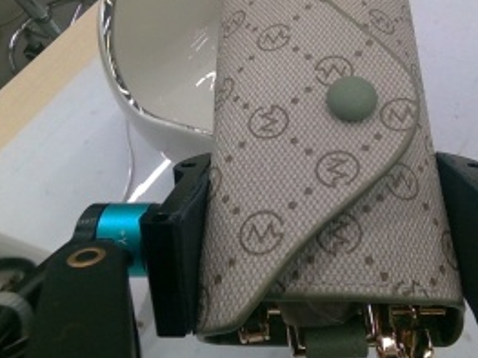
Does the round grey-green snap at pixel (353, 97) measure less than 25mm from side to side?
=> Yes.
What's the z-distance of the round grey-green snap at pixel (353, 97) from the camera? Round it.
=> 9cm.
